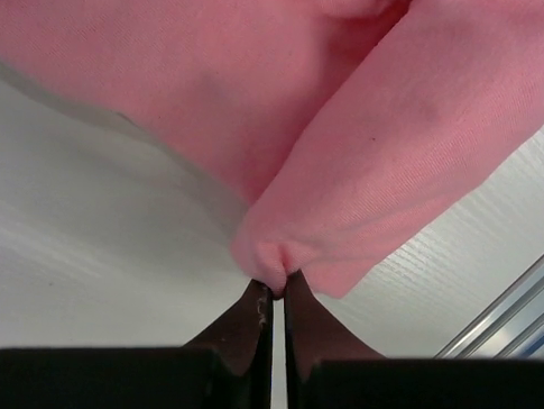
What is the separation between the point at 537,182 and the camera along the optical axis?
0.673 ft

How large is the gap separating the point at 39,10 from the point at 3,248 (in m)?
0.082

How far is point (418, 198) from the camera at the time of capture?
0.130 metres

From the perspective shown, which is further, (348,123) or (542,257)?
(542,257)

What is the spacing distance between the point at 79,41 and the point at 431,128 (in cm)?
9.6

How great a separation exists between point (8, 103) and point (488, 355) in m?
0.281

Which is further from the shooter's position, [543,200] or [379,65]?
[543,200]

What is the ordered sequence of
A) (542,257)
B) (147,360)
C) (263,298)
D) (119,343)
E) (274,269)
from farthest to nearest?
(542,257) > (119,343) > (274,269) > (263,298) > (147,360)

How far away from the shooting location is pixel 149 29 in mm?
120

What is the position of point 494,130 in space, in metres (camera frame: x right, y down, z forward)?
(0.062, -0.020, 0.121)

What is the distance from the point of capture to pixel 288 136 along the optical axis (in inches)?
5.85

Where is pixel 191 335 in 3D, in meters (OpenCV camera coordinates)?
(-0.036, 0.058, 0.195)

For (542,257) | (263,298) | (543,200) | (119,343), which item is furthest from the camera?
(542,257)

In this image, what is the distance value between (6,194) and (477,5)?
0.151 m

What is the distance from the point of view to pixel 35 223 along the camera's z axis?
150mm

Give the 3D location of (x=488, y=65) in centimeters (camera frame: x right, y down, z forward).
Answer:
(5.6, -3.6, 11.3)

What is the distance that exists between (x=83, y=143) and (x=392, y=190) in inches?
3.80

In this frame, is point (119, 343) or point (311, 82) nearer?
point (311, 82)

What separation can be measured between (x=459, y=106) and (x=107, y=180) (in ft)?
0.367

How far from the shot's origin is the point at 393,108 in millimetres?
119

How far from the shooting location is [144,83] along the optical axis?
0.419 feet

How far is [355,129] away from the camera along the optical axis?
12.3 centimetres

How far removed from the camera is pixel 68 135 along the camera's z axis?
139mm
